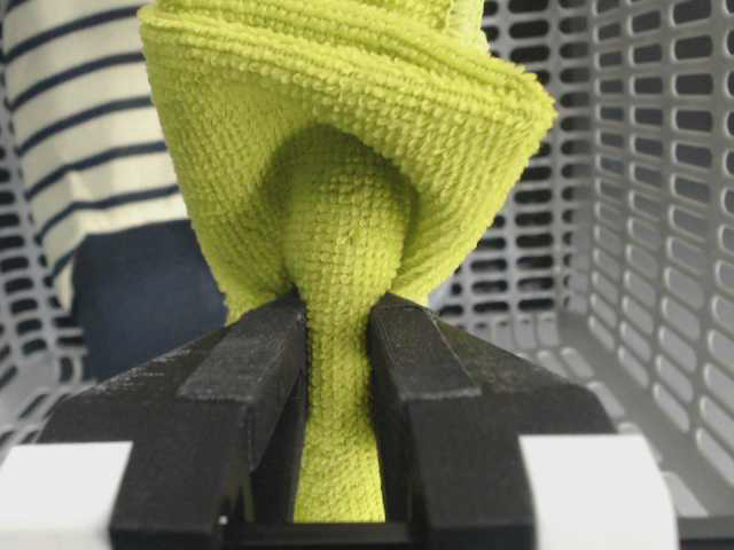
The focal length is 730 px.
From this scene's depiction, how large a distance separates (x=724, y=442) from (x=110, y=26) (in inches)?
12.43

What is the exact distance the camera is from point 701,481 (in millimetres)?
325

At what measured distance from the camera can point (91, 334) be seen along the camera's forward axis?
365mm

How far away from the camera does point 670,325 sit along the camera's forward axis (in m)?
0.348

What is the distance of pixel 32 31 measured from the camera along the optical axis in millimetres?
309

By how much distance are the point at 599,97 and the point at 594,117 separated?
0.040 ft

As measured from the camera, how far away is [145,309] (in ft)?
1.178

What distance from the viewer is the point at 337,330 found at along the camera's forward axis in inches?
5.51

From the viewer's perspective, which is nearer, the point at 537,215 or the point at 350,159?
the point at 350,159

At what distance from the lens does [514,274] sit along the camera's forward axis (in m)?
0.445

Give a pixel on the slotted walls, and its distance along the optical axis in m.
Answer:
(642, 173), 0.385 m

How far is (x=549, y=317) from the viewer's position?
1.507 ft

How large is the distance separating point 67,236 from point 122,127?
0.054 meters

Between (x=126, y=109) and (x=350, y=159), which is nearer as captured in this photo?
(x=350, y=159)

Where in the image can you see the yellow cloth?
(344, 102)

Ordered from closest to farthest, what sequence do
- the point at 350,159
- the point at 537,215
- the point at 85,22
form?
the point at 350,159, the point at 85,22, the point at 537,215

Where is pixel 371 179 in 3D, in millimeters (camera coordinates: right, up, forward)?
(3, 17, 134)

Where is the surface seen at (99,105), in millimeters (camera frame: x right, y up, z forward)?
(-107, 69, 307)

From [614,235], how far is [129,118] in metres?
0.262
